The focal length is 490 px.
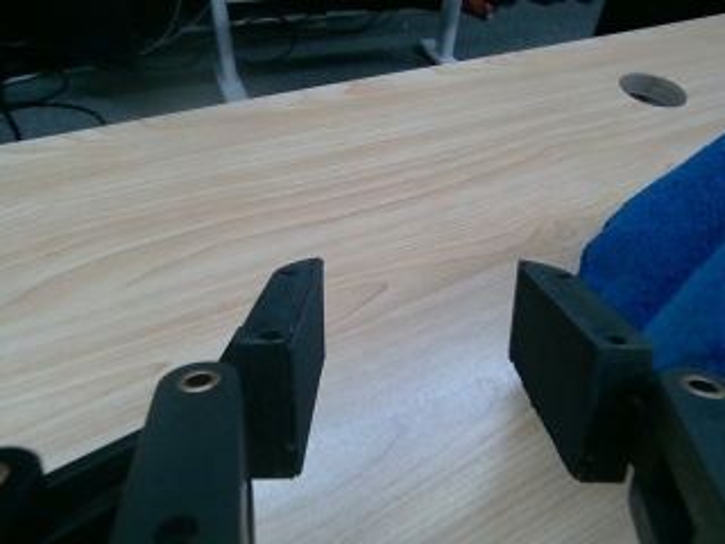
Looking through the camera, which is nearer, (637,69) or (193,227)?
(193,227)

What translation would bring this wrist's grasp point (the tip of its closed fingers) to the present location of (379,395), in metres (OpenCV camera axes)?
(-0.005, 0.041, 0.079)

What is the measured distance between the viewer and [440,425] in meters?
0.186

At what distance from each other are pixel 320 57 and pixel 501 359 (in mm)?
1695

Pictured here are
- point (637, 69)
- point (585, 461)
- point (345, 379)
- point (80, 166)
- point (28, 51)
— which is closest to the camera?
point (585, 461)

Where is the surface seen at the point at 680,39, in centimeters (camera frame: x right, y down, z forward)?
(28.4, -20.7, 43.0)

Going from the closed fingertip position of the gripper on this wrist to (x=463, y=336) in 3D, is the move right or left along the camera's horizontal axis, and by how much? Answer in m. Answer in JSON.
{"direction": "right", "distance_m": 0.032}

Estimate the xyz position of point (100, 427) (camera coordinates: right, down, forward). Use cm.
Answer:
(-9.5, 5.6, 17.9)

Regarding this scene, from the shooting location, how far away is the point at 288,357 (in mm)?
75

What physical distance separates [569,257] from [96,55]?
1486 millimetres

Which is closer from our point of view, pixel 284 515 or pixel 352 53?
pixel 284 515

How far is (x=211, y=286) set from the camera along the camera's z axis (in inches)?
8.76

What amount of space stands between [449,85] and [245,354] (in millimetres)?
325

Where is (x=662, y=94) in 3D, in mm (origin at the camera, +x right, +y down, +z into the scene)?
(233, -138, 374)

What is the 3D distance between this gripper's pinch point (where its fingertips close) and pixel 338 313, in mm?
107

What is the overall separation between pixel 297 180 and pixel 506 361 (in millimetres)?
148

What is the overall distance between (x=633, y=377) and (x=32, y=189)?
0.938ft

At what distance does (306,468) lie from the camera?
0.567 ft

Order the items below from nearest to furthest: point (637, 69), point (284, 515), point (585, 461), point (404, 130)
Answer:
point (585, 461)
point (284, 515)
point (404, 130)
point (637, 69)

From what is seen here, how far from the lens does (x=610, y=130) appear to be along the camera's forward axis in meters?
0.326

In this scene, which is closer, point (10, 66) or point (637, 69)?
point (637, 69)

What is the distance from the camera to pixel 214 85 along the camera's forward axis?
60.95 inches

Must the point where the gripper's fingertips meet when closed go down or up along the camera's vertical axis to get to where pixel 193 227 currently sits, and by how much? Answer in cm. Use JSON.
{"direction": "up", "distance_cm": 2.9}

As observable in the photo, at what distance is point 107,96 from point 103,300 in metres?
1.509

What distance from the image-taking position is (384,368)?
200 mm

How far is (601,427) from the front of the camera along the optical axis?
74 millimetres

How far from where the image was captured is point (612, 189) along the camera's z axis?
11.24 inches
